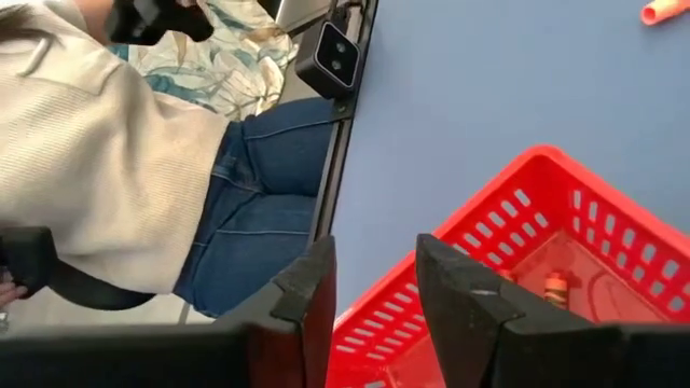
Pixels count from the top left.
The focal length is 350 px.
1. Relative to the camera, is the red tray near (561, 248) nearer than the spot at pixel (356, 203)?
yes
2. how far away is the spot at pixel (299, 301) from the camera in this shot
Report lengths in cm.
6.4 centimeters
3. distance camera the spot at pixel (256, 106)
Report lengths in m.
2.048 meters
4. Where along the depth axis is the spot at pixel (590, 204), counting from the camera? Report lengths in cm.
12.8 centimeters
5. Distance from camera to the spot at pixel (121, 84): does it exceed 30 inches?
no
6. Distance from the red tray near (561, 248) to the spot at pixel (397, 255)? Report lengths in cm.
9.4 centimeters
